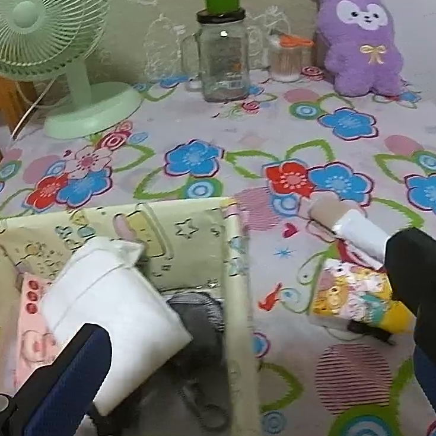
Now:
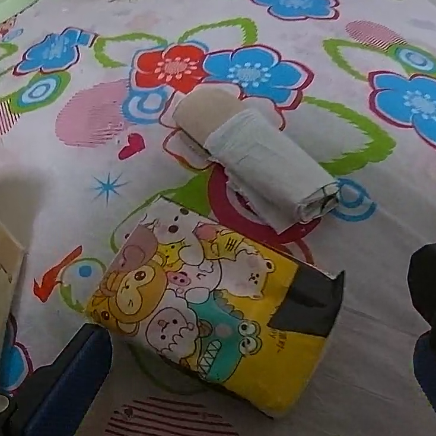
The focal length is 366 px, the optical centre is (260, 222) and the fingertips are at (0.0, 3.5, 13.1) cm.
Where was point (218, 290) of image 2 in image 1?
[368, 291]
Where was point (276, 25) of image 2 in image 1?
[343, 145]
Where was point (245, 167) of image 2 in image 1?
[360, 240]
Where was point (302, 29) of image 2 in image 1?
[359, 147]
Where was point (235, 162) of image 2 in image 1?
[353, 237]
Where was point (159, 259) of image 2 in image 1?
[339, 282]
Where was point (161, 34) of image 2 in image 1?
[271, 152]
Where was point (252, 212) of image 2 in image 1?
[361, 261]
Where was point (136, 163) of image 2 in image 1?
[296, 239]
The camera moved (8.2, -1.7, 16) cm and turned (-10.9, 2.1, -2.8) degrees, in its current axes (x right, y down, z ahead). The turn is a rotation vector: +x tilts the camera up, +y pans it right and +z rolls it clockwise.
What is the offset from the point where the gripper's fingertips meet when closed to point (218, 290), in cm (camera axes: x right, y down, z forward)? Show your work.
Same point in image 1: (368, 291)
Lens distortion: too large to triangulate
Depth ≈ 10.9 cm
Right of the camera = (x - centre x) * depth / focal length = (218 - 260) * 10.9 / 366 = -1.3 cm
Down from the camera = (y - centre y) * depth / focal length = (290 - 222) * 10.9 / 366 = 2.0 cm
From the fingertips = (right, down, depth) - fingertips = (-1.3, 2.0, 10.9) - (0.0, 3.5, 13.1) = (-1.3, -1.5, -2.2) cm
If I closed now, would that point be between the fingertips? no
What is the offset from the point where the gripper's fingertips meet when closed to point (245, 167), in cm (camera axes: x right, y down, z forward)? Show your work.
Same point in image 1: (360, 240)
Lens distortion: small
Corrected for the turn = (360, 240) rotated by (10.9, -2.1, 2.8) degrees = (347, 175)
Disparity in x = 347 - 245 = 102 px
Pixels from centre = 347 - 260 = 87 px
Depth = (focal length * move right - pixels from centre * move ahead) / disparity = (366 * 8.2 - 87 * 16) / 102 = (3001.2 - 1392) / 102 = 1609.2 / 102 = 15.8 cm
Right of the camera = (x - centre x) * depth / focal length = (245 - 260) * 15.8 / 366 = -0.6 cm
Down from the camera = (y - centre y) * depth / focal length = (167 - 222) * 15.8 / 366 = -2.4 cm
From the fingertips = (right, down, depth) - fingertips = (-0.6, -2.4, 15.8) - (0.0, 3.5, 13.1) = (-0.6, -5.9, 2.7) cm
If I closed now, would that point be between the fingertips? no
